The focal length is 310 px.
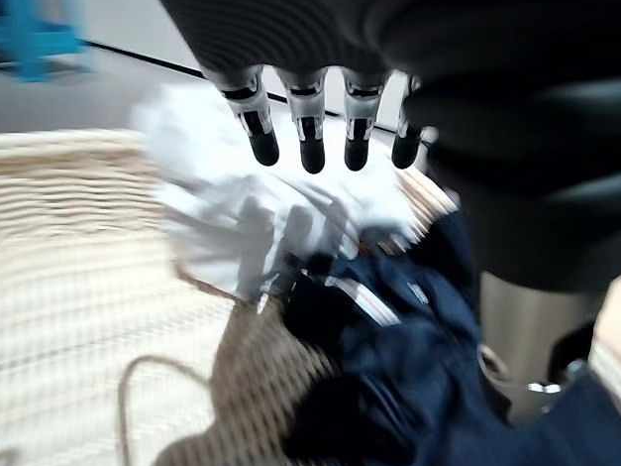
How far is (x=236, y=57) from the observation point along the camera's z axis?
0.255 ft

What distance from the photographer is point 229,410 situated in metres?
0.17

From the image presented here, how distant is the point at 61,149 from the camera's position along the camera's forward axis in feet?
0.70

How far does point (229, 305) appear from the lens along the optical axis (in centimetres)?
22.5

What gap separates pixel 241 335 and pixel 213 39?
0.593ft

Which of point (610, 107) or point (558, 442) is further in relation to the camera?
point (558, 442)

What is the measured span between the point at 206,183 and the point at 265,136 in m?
0.08

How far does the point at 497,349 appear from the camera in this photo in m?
0.07

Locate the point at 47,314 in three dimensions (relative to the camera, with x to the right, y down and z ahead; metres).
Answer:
(-0.159, 0.050, 0.190)

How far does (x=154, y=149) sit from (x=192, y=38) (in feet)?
0.57

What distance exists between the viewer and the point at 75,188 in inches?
8.87

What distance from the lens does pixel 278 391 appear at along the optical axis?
189 millimetres

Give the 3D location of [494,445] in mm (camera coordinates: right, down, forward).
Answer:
(104, 120, 166)

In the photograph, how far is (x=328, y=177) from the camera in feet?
0.81

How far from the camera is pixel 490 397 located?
0.08 m

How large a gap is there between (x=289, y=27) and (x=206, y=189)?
0.550ft

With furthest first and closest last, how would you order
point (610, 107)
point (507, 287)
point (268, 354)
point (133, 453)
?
point (268, 354) > point (133, 453) > point (507, 287) > point (610, 107)

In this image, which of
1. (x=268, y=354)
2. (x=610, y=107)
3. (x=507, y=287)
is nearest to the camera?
(x=610, y=107)

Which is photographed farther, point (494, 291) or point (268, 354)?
point (268, 354)

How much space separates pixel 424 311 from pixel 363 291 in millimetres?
46

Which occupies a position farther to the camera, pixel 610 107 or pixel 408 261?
pixel 408 261

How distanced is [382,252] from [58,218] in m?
0.24

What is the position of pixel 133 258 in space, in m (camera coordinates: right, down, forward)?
(-0.130, 0.019, 0.233)
